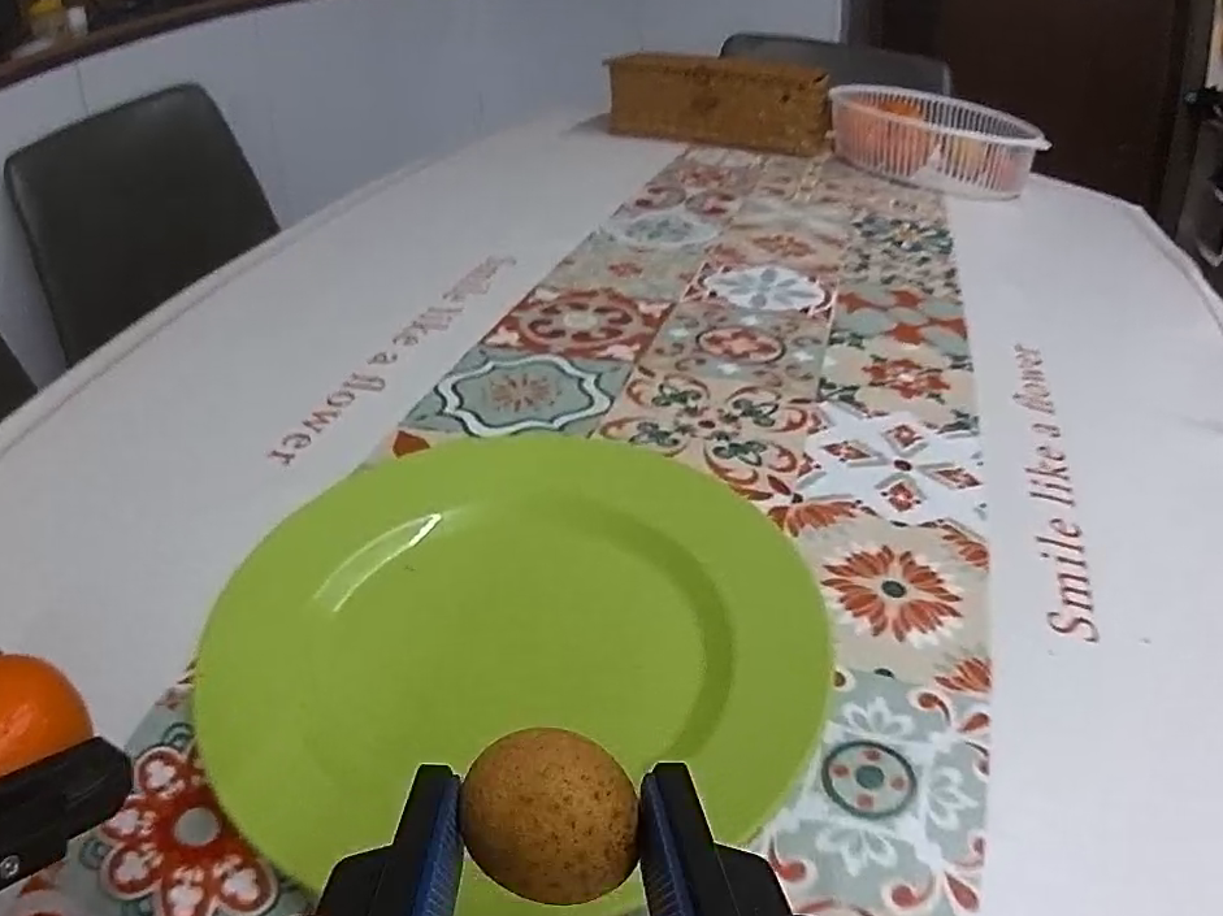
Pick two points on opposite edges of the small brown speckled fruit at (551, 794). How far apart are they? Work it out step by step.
Physical size ≈ 2.5 cm
Endpoints: (545, 906), (555, 728)
Size in the image = √((555 − 545)² + (906 − 728)²) = 178 px
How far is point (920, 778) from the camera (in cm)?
23.5
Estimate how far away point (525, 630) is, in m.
0.286
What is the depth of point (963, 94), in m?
1.692
